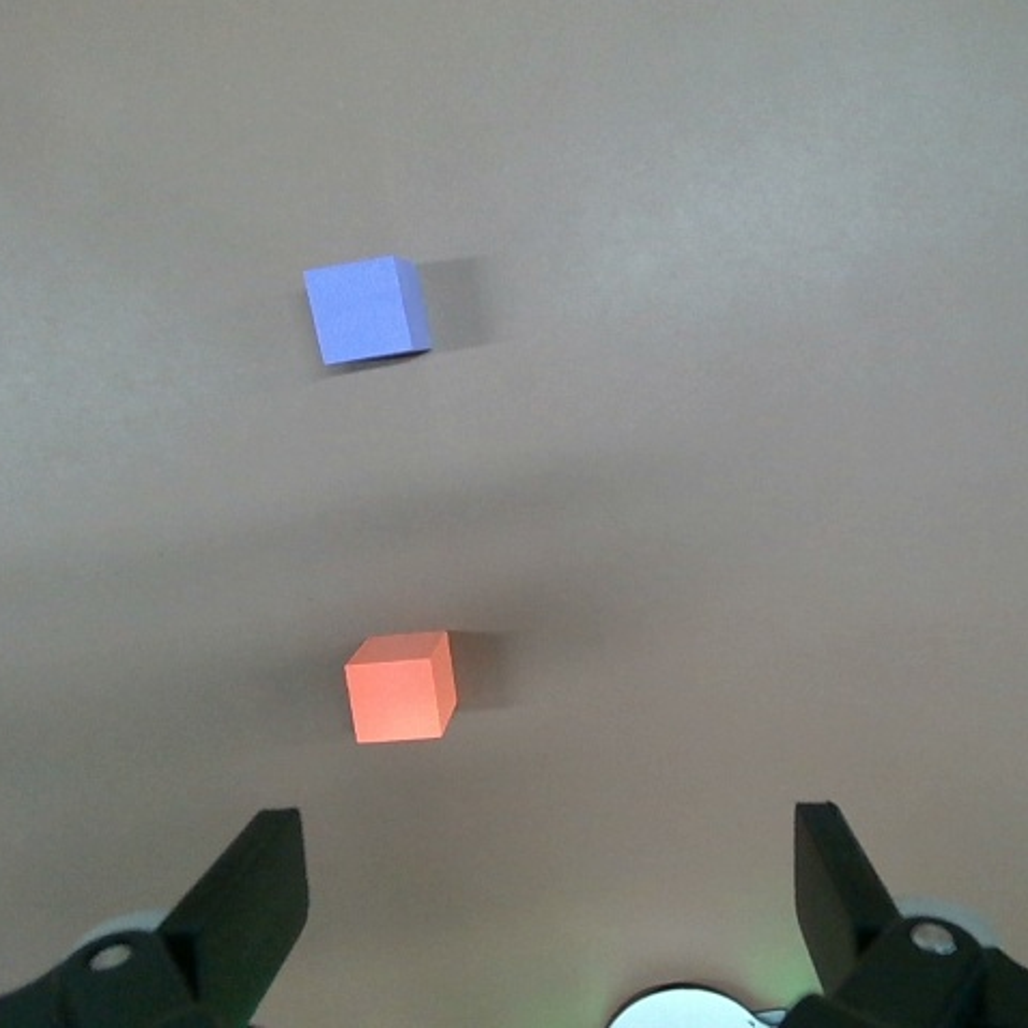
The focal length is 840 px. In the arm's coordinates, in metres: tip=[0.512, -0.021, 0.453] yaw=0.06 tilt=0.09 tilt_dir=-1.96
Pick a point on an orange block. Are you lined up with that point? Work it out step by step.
Orange block: at (401, 684)
Going straight down, the gripper lands at: (608, 475)
Error right in the image ≈ -0.145 m
Error up in the image ≈ -0.139 m
Image right, in the arm's axes = (cos(yaw), sin(yaw)) = (cos(0.06), sin(0.06)) = (0.998, 0.060)
Image up, in the arm's axes = (-sin(yaw), cos(yaw)) = (-0.060, 0.998)
Move = error right × image right + error up × image up = -0.145 × (0.998, 0.060) + (-0.139) × (-0.060, 0.998) = (-0.136, -0.147) m
New position = tip + move = (0.512, -0.021) + (-0.136, -0.147) = (0.376, -0.168) m
Distance to move = √((-0.136)² + (-0.147)²) = 0.200 m
Lined up (within 0.02 m)? 0.200 ≥ 0.02, so no
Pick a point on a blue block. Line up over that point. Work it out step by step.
Blue block: at (368, 302)
Going straight down, the gripper lands at: (608, 475)
Error right in the image ≈ -0.149 m
Error up in the image ≈ 0.122 m
Image right, in the arm's axes = (cos(yaw), sin(yaw)) = (cos(0.06), sin(0.06)) = (0.998, 0.060)
Image up, in the arm's axes = (-sin(yaw), cos(yaw)) = (-0.060, 0.998)
Move = error right × image right + error up × image up = -0.149 × (0.998, 0.060) + 0.122 × (-0.060, 0.998) = (-0.156, 0.113) m
New position = tip + move = (0.512, -0.021) + (-0.156, 0.113) = (0.356, 0.092) m
Distance to move = √((-0.156)² + 0.113²) = 0.193 m
Lined up before moving (within 0.02 m)? 0.193 ≥ 0.02, so no
